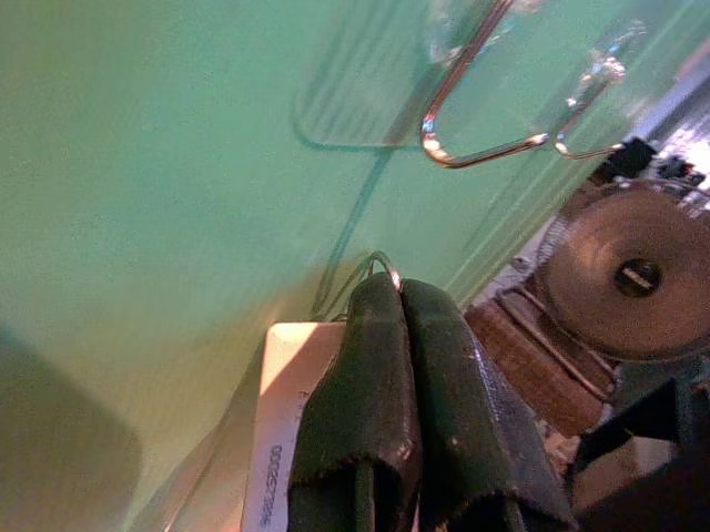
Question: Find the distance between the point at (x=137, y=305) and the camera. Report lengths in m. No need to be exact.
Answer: 0.07 m

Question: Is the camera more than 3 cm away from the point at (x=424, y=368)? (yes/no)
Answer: yes

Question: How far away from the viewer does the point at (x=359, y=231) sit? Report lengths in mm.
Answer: 117 mm

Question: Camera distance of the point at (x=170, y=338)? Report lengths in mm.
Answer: 84 mm

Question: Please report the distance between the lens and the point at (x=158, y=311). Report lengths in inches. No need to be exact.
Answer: 3 in

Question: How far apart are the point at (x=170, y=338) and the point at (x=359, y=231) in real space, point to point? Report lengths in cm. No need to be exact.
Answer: 5 cm

